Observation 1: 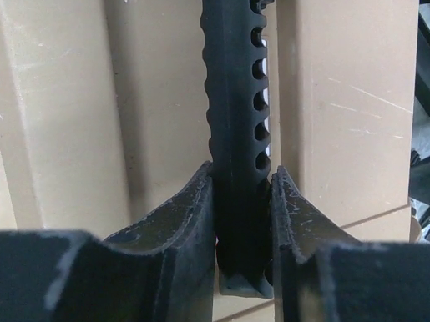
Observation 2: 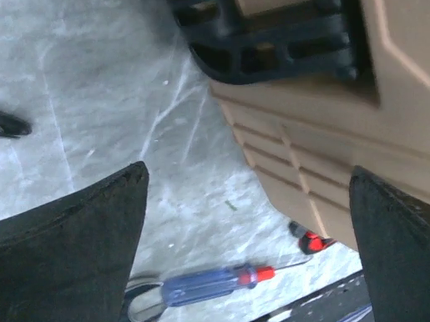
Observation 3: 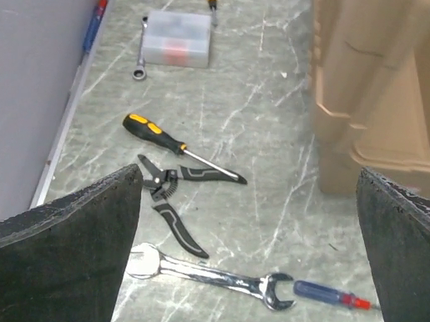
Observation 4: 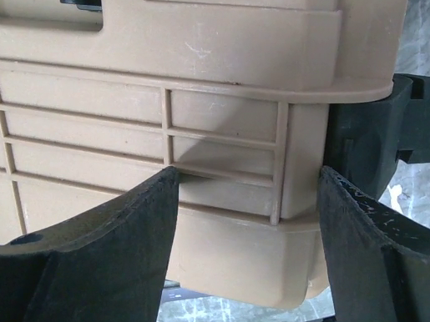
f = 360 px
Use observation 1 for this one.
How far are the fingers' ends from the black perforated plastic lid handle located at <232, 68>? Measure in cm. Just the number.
5.2
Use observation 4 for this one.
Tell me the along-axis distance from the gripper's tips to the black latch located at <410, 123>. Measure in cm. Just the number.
3.8
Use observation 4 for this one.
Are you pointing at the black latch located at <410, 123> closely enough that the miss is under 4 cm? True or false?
false
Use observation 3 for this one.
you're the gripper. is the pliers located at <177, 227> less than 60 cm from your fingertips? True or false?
true
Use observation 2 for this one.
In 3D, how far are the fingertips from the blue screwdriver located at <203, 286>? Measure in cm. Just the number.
18.4
